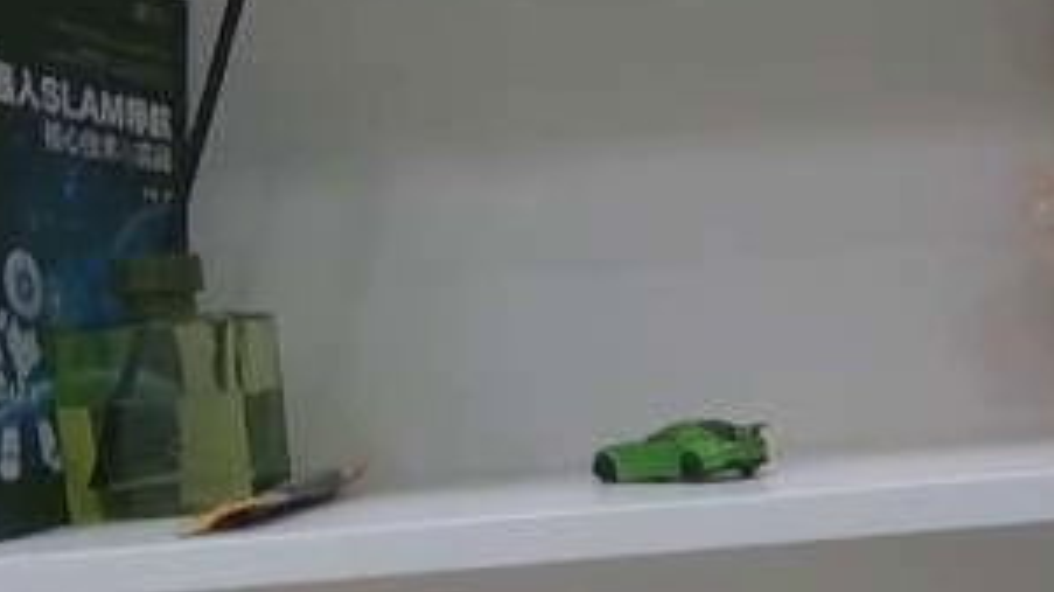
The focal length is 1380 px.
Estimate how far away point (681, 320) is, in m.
0.732
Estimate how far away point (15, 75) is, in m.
0.591
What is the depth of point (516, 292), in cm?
73.0
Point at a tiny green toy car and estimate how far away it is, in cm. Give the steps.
Location: (698, 450)
Edges: (600, 451), (768, 451)
Apparent size = 768 - 600 = 168 px
Real size ≈ 7.4 cm
Depth = focal length × real size / apparent size = 1380 × 7.4 / 168 = 60.8 cm
